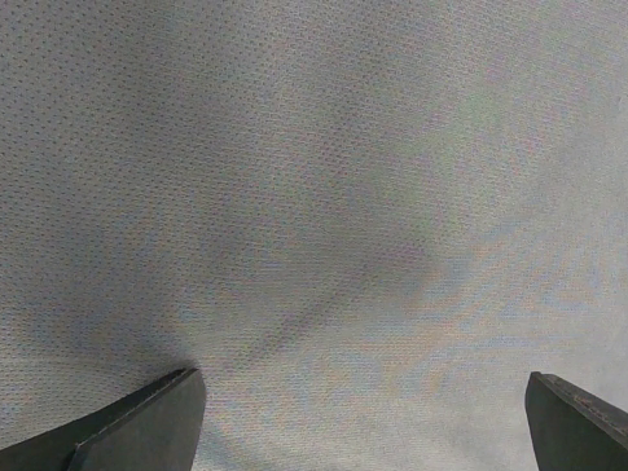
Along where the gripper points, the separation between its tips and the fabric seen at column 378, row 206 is 36 mm.
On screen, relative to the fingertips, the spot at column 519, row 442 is lower.
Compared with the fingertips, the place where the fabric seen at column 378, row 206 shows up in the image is higher.
